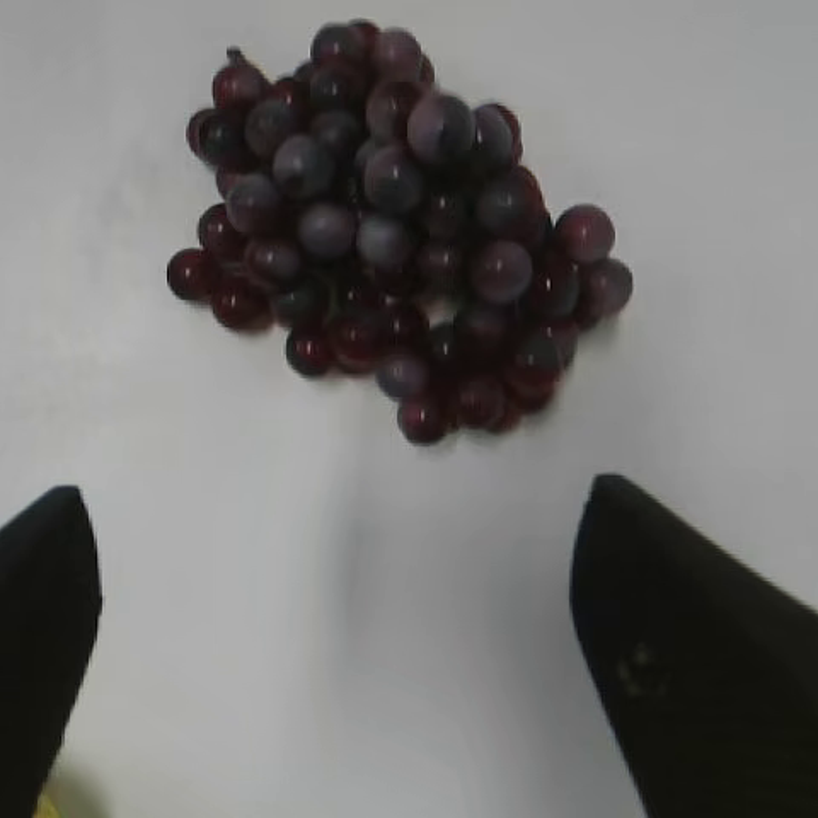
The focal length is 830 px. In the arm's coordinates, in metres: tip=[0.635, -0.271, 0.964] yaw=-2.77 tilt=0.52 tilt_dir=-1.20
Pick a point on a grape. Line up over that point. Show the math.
Grape: pixel (391, 222)
Going straight down, the gripper lands at: (335, 499)
Offset right in the picture ≈ 0.016 m
Offset up in the picture ≈ 0.081 m
Picture right, in the arm's axes = (cos(yaw), sin(yaw)) = (cos(-2.77), sin(-2.77)) = (-0.932, -0.363)
Picture up, in the arm's axes = (-sin(yaw), cos(yaw)) = (0.363, -0.932)
Move = offset right * picture right + offset up * picture up = 0.016 * (-0.932, -0.363) + 0.081 * (0.363, -0.932) = (0.014, -0.081) m
Goal = tip + move = (0.635, -0.271) + (0.014, -0.081) = (0.649, -0.352) m
Distance to move = sqrt(0.014^2 + (-0.081)^2) = 0.082 m
Lined up before moving (within 0.02 m)? 0.082 >= 0.02, so no
